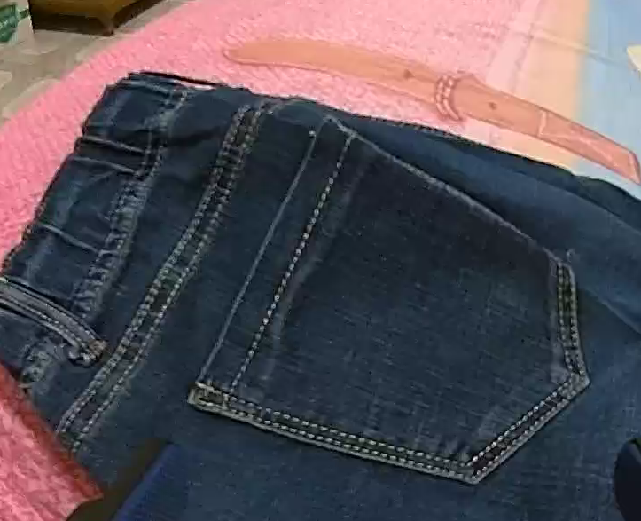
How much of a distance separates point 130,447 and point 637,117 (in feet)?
1.24

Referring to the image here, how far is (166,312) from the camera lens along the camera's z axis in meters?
0.18

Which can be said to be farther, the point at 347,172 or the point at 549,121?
the point at 549,121

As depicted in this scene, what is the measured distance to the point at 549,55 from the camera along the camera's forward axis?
364 mm

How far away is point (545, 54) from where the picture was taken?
1.196 ft

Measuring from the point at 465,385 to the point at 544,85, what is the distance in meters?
0.24

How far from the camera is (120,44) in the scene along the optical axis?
0.38m

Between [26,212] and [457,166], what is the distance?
0.21 metres

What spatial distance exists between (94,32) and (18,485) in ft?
4.91

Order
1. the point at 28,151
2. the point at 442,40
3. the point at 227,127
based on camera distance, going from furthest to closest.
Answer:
the point at 442,40, the point at 28,151, the point at 227,127

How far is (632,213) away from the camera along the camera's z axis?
0.694 ft

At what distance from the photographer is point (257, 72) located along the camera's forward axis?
0.982 feet

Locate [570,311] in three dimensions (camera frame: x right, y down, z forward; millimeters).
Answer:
(91, 18, 182)

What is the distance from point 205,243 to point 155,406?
6.1 centimetres

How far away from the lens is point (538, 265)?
0.609 ft

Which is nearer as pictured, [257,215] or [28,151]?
[257,215]

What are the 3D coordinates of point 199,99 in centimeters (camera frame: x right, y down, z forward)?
(-5.0, -6.5, 21.1)

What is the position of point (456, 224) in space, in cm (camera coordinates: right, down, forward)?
(4.8, -1.3, 18.8)

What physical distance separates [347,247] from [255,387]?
2.25 inches

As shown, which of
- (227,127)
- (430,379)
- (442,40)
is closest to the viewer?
(430,379)

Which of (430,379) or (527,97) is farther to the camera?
(527,97)

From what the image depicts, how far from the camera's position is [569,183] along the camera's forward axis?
21.0 cm

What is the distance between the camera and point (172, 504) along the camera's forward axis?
100 millimetres
